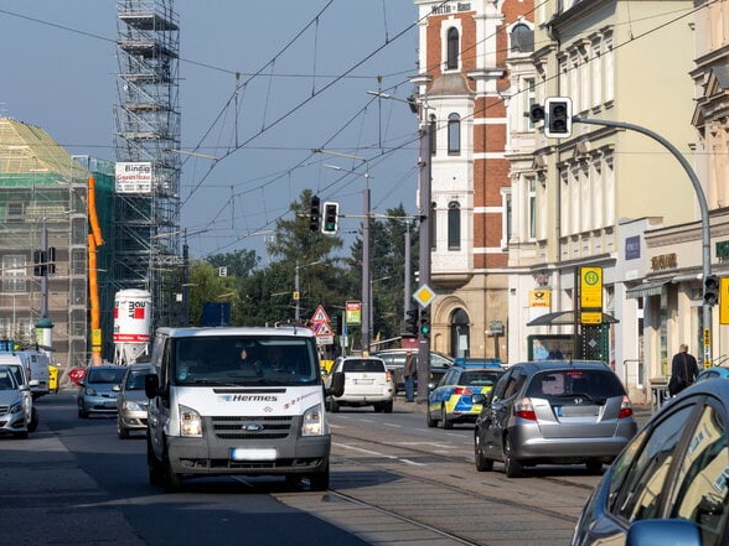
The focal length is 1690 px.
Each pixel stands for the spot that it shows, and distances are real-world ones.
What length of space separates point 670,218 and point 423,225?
8130 millimetres

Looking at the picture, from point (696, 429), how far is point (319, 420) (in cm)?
1445

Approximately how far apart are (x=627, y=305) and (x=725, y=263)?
10.4 m

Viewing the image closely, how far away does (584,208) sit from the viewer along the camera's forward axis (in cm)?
5971

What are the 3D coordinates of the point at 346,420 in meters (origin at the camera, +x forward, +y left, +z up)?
(45.75, 0.49, -4.00)

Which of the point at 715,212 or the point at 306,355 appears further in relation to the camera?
the point at 715,212

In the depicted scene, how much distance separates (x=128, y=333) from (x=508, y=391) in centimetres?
5103

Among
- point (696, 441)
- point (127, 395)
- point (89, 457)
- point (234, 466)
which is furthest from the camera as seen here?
point (127, 395)

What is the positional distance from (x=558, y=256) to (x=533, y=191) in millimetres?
4886

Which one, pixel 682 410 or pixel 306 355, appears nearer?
pixel 682 410

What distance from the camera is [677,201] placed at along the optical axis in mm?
55128

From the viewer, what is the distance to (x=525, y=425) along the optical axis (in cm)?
2246

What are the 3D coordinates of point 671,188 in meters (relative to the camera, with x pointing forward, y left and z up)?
(54.82, -9.97, 2.74)

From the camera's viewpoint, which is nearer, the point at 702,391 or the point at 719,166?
the point at 702,391

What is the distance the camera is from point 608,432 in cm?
2250

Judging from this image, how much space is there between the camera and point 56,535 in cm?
1542

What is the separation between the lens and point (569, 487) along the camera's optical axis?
2124 centimetres

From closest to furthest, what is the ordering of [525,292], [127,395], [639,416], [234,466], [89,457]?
[234,466]
[89,457]
[127,395]
[639,416]
[525,292]

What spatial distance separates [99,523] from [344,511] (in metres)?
2.61

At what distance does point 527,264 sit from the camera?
67525 mm

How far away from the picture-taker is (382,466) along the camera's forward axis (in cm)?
2570

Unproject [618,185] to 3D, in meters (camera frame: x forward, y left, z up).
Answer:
(54.86, -8.25, 2.86)

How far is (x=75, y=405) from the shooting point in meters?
64.8
